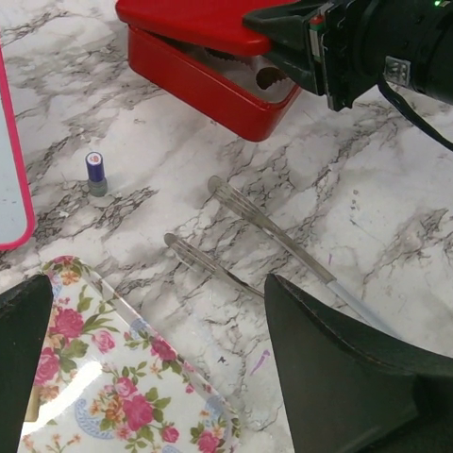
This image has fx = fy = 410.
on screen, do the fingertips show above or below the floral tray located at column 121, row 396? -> Above.
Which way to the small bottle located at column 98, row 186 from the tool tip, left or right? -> Left.
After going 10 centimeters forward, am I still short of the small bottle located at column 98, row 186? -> Yes.
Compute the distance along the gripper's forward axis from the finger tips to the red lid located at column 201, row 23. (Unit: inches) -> 11.2 inches.
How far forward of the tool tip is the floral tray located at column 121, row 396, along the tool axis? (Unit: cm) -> 2.9 centimeters.
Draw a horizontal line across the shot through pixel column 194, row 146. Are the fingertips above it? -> No.
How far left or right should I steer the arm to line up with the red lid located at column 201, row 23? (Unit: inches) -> 1.2 inches right.
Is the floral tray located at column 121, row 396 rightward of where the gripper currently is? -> No.
